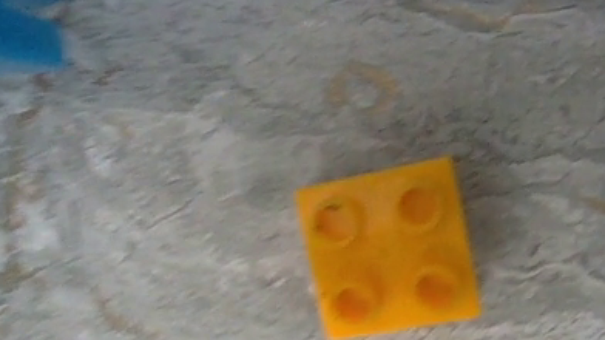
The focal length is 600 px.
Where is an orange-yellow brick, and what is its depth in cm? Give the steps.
Location: (388, 248)
Edge pixels: (310, 269), (467, 236)
Span in the image = sqrt((467 - 310)^2 + (269 - 236)^2) = 160 px
Actual span: about 3.1 cm
Distance = focal length * actual span / span in the image = 600 * 3.1 / 160 = 11.6 cm
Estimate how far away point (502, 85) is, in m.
0.128
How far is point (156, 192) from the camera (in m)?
0.142
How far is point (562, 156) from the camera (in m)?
0.128
